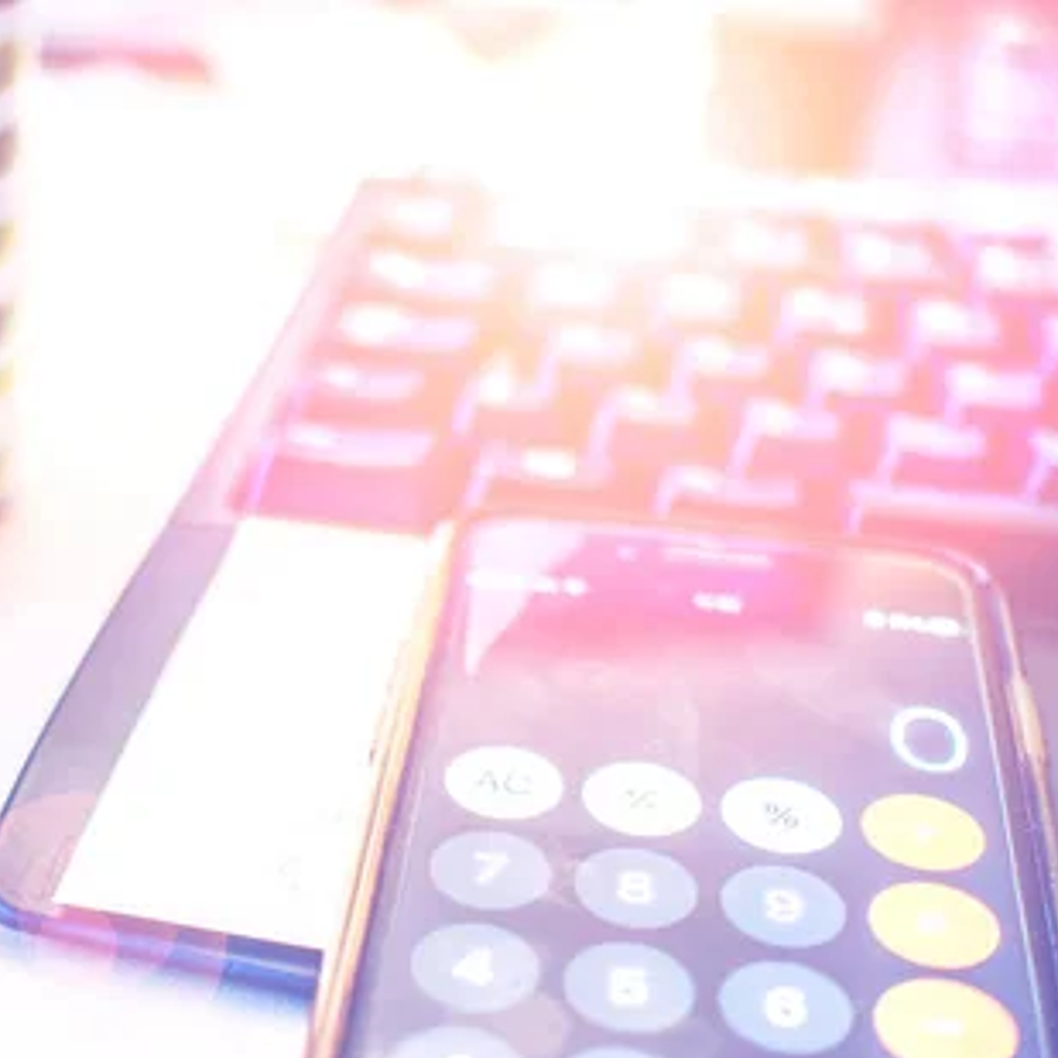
(1) Tell me the distance from the camera to the percent button at (x=782, y=816). In inches, please.
Solution: Depth: 9.4 inches.
(2) What is the distance between the camera and the keyboard key at (x=727, y=498) in inches?
Solution: 11.4 inches, roughly.
(3) I need the length of the keyboard key at (x=727, y=498). In inches, please.
Solution: 0.7 inches.
(4) What is the maximum extent of the percent button at (x=782, y=816) in inches?
Solution: It measures roughly 0.4 inches.
